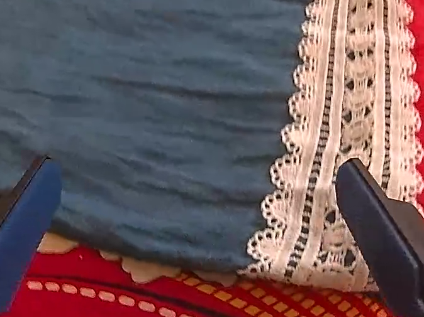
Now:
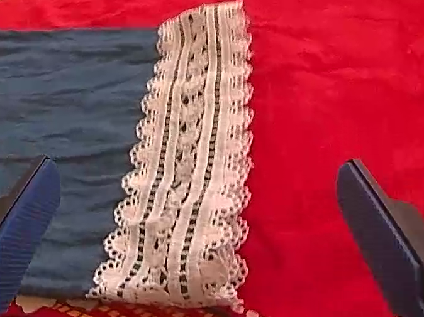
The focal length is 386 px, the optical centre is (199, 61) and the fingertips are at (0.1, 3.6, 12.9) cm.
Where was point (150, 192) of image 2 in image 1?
[316, 153]
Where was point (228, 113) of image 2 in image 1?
[399, 79]
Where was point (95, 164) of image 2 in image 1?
[237, 107]
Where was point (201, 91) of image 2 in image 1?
[372, 50]
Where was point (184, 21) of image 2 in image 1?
out of view
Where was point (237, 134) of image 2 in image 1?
[410, 105]
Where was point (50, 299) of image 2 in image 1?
[174, 267]
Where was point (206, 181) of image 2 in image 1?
[386, 151]
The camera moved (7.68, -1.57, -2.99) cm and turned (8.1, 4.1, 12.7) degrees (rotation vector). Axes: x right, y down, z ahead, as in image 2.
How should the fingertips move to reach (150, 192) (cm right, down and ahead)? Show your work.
In image 1: (316, 153)
Lens distortion: small
With the camera's turn undone = (316, 153) rotated by (-8.1, -4.1, -12.7) degrees = (314, 184)
Shift in x = 314 - 150 = 164 px
Pixels from centre = 314 - 199 = 115 px
Depth = (focal length * move right - pixels from centre * move ahead) / shift = (386 * 7.68 - 115 * (-2.99)) / 164 = (2964.48 - (-343.85)) / 164 = 3308.33 / 164 = 20.2 cm
Right of the camera ≈ -2.7 cm
Down from the camera ≈ 7.2 cm
Offset = (right, down, depth) - fingertips = (-2.7, 7.2, 20.2) - (0.1, 3.6, 12.9) = (-2.8, 3.6, 7.3) cm
If I closed now, would that point be between the fingertips? no
